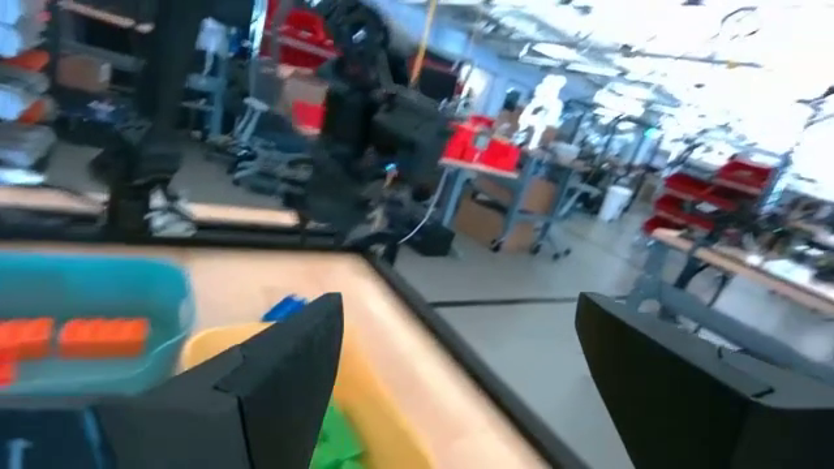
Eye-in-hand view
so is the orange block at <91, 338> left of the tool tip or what yes
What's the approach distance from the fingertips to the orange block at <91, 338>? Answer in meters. 0.216 m
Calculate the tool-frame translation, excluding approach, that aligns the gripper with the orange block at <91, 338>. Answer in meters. left 0.302 m; down 0.159 m
